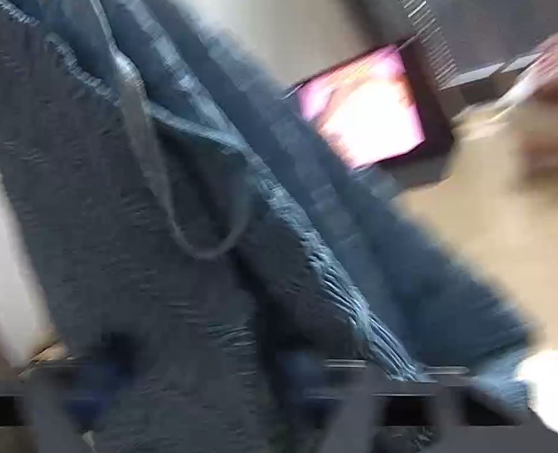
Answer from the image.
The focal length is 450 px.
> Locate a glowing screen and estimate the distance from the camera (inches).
(378, 122), 27.3 inches
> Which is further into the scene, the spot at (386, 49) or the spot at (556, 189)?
The spot at (386, 49).
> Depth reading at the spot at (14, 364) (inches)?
21.2 inches.
